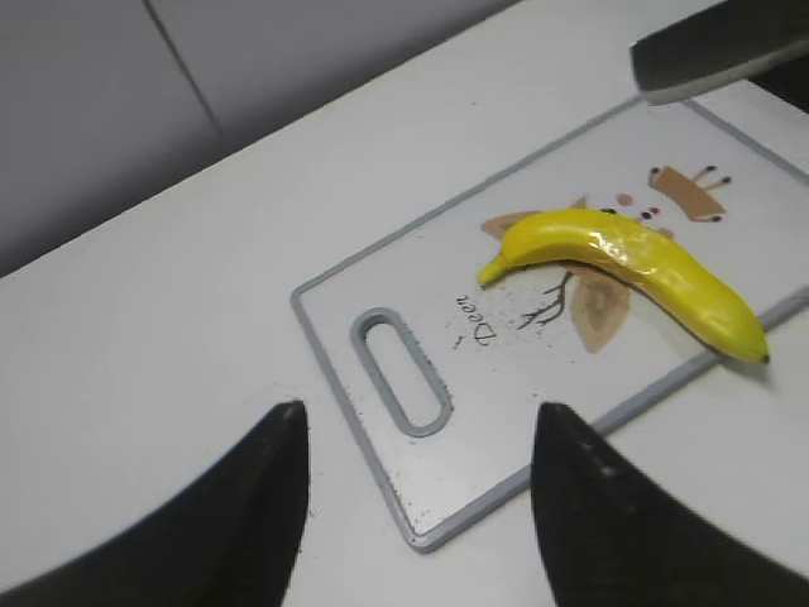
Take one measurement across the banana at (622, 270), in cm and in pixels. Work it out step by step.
Physical size ≈ 16.2 cm
Edges: (504, 237), (749, 307)
Size in pixels = sqrt((749 - 504)^2 + (307 - 237)^2) = 255 px
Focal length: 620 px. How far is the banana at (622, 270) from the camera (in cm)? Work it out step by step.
Depth = focal length * physical size / size in pixels = 620 * 16.2 / 255 = 39.4 cm
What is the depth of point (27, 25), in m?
0.489
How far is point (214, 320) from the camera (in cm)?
50.5
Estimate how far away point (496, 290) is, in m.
0.452
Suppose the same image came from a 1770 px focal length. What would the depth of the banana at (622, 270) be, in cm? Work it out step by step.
Depth = focal length * physical size / size in pixels = 1770 * 16.2 / 255 = 112.4 cm
